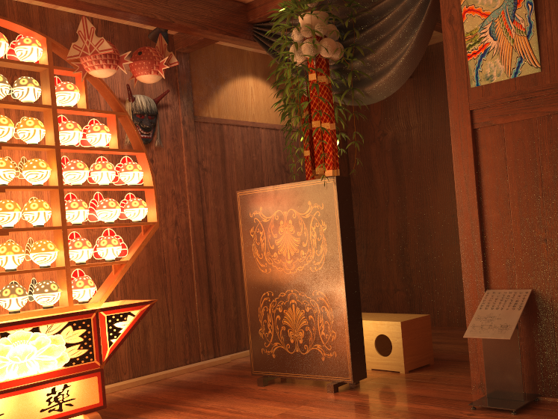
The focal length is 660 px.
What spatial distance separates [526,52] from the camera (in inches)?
125

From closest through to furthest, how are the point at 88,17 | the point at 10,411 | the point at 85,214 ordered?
1. the point at 10,411
2. the point at 85,214
3. the point at 88,17

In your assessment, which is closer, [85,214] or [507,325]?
[507,325]

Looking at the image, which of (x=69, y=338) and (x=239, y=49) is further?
(x=239, y=49)

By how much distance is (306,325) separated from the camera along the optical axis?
3.97m

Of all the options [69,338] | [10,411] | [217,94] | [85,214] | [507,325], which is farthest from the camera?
[217,94]

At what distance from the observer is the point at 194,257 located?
5099 millimetres

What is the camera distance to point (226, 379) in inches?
176

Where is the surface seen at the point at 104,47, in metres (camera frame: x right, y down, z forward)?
(-0.92, -0.86, 3.64)

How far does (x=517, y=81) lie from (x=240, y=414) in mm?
2244

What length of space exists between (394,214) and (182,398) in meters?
2.95

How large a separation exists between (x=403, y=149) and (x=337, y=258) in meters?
2.58

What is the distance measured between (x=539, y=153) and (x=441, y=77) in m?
2.78

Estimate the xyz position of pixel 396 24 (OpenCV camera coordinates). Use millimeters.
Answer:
(686, -1079, 3860)

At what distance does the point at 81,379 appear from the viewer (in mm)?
3572

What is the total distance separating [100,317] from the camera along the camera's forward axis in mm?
3685

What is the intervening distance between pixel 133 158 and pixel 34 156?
2.33ft

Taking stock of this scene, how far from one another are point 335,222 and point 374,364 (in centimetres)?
109

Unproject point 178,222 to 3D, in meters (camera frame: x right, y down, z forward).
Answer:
(-0.75, 0.10, 5.04)

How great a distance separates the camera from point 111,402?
4.11 metres

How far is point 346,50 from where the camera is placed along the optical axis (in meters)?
4.11

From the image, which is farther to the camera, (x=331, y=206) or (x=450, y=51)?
(x=331, y=206)

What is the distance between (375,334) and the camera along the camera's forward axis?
4264 millimetres
